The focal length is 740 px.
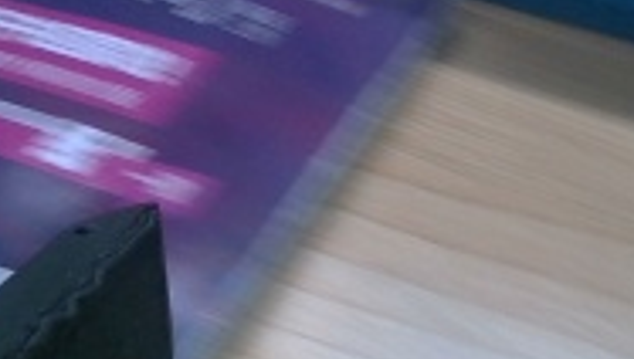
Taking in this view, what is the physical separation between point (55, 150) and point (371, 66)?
71 millimetres

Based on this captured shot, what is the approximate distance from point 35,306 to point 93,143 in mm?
102

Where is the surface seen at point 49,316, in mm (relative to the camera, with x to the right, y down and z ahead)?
(-23, 12, 67)

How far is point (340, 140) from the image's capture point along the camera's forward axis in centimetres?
15.7

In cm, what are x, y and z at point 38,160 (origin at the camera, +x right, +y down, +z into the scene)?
(-5.9, -0.4, 16.4)

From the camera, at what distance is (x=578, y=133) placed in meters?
0.160

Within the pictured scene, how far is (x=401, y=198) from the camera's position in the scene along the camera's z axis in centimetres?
15.6

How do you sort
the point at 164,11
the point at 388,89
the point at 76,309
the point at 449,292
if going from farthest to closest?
the point at 164,11, the point at 388,89, the point at 449,292, the point at 76,309

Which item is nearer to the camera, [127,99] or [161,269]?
[161,269]

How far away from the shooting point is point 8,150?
0.548ft

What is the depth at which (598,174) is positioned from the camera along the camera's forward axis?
0.501 ft

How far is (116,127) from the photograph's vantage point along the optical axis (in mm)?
167

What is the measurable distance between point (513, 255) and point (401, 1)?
0.230 ft

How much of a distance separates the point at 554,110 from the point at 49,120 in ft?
0.372

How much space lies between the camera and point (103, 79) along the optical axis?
6.92 inches

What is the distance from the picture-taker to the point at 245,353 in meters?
0.141

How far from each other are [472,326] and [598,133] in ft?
0.180

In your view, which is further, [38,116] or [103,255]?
[38,116]

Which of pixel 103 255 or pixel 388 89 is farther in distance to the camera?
pixel 388 89

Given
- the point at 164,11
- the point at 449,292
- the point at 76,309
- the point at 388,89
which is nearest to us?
the point at 76,309

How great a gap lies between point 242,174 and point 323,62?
3.4 cm

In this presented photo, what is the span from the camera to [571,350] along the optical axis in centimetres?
13.2

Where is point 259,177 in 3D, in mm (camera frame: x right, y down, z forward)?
(-11, 0, 154)
